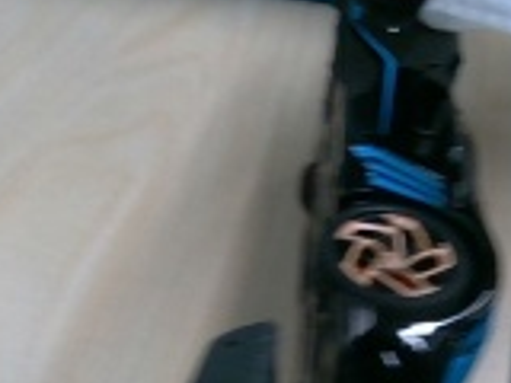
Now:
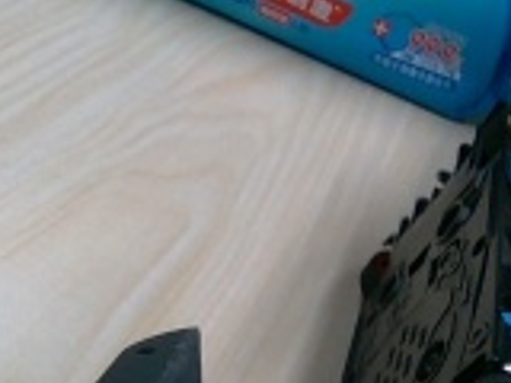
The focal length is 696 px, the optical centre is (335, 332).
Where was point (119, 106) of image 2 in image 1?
[45, 83]
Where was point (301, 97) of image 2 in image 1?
[232, 29]
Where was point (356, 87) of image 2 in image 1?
[288, 6]
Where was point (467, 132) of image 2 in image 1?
hidden
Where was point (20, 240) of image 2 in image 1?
out of view
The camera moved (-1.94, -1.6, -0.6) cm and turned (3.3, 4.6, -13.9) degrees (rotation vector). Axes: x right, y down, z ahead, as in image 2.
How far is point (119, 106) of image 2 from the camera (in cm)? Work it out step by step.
In image 1: (45, 83)
Lens distortion: small
Without the rotation = (45, 83) rotated by (-3.3, -4.6, 13.9) degrees = (50, 50)
Shift in x = 50 − 119 = -69 px
Pixels from centre = 50 − 335 = -285 px
Depth = (focal length × move right − pixels from centre × move ahead) ÷ shift = (696 × (-1.94) − (-285) × (-0.6)) ÷ (-69) = (-1350.24 − 171) ÷ (-69) = -1521.24 ÷ (-69) = 22.0 cm
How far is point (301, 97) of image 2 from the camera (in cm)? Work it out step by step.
In image 1: (232, 29)
Lens distortion: small
Without the rotation = (232, 29) rotated by (-3.3, -4.6, 13.9) degrees = (248, 50)
Shift in x = 248 − 301 = -53 px
Pixels from centre = 248 − 335 = -87 px
Depth = (focal length × move right − pixels from centre × move ahead) ÷ shift = (696 × (-1.94) − (-87) × (-0.6)) ÷ (-53) = (-1350.24 − 52.2) ÷ (-53) = -1402.44 ÷ (-53) = 26.5 cm
